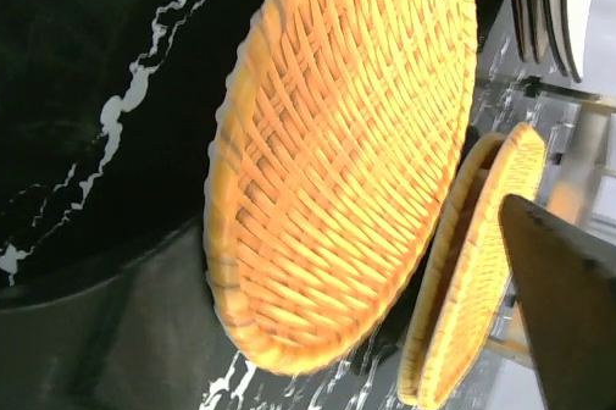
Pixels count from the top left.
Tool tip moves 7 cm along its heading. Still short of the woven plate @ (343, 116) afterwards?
no
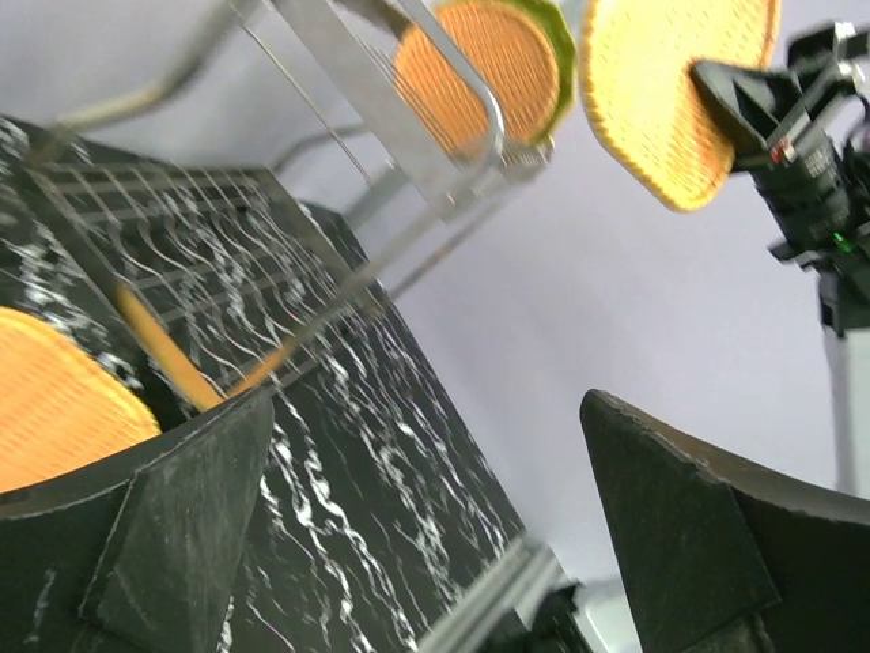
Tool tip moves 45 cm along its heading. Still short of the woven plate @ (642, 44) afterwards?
no
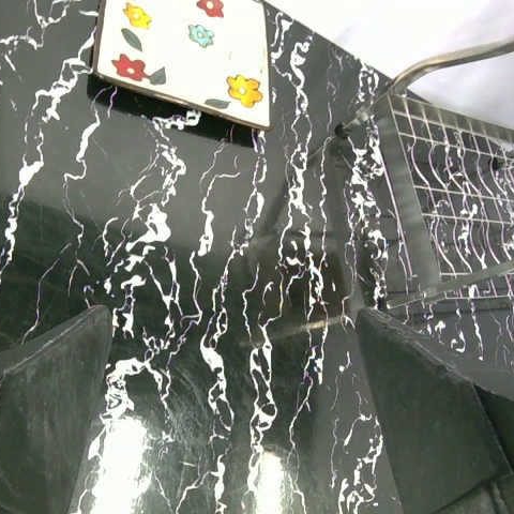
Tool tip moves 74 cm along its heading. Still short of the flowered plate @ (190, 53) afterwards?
no
